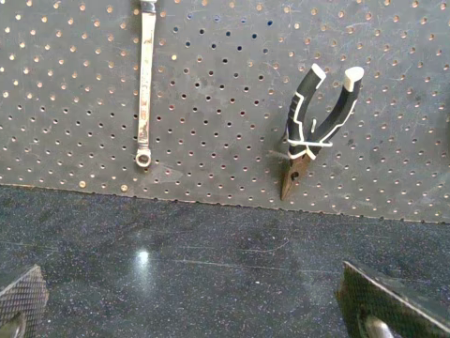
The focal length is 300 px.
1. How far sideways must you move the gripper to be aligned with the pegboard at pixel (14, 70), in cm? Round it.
20 cm left
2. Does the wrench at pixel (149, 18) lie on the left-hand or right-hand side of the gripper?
left
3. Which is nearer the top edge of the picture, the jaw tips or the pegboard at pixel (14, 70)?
the pegboard at pixel (14, 70)
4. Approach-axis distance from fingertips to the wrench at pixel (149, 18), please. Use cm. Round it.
25 cm
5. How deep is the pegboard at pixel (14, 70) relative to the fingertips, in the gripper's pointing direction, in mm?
254 mm
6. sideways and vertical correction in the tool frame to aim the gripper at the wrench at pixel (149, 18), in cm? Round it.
5 cm left, then 7 cm up
